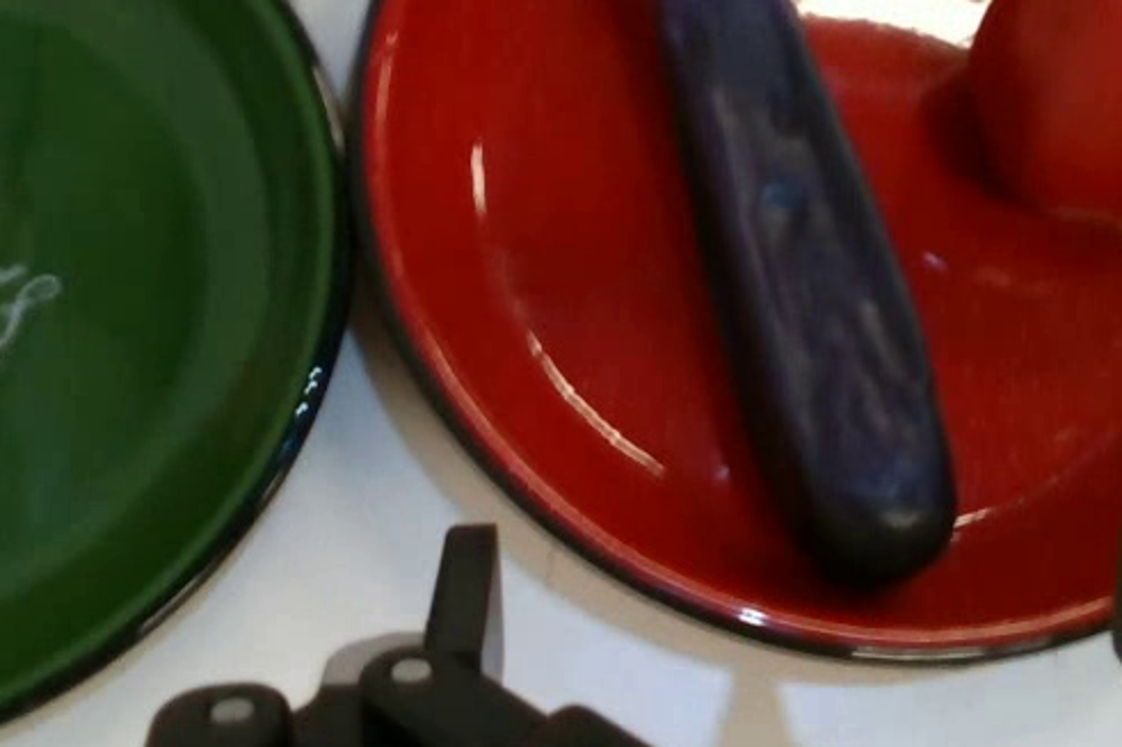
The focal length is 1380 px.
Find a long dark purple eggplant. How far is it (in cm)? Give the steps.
Position in the image: (816, 311)
Edges: (691, 192), (853, 149)
Apparent size = √((853 - 691)² + (192 - 149)²) = 168 px
Actual size ≈ 3.9 cm
Depth = focal length × actual size / apparent size = 1380 × 3.9 / 168 = 32.0 cm
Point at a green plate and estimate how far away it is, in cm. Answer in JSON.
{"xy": [60, 65], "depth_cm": 35.4}
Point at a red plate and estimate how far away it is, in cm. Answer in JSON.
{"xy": [1107, 366], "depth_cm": 34.5}
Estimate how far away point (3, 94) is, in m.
0.35
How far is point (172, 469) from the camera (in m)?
0.32
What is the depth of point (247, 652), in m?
0.32
